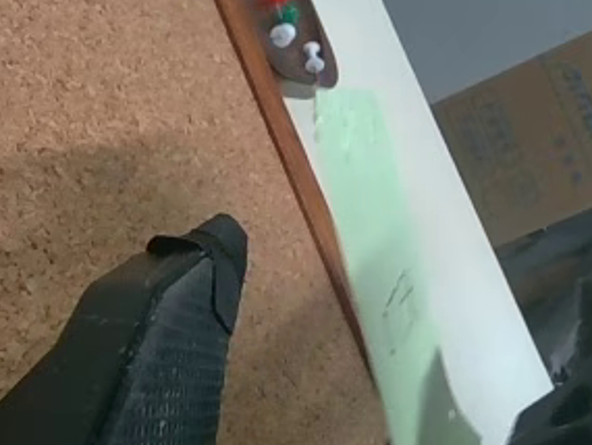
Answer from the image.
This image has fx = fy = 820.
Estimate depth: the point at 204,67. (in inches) 9.6 in.
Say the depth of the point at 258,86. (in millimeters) 270 mm.
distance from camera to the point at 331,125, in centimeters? 36.1 cm.
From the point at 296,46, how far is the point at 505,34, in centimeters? 53.8 cm.
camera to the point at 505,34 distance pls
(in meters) 0.811 m.
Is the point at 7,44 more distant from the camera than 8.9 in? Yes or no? No.
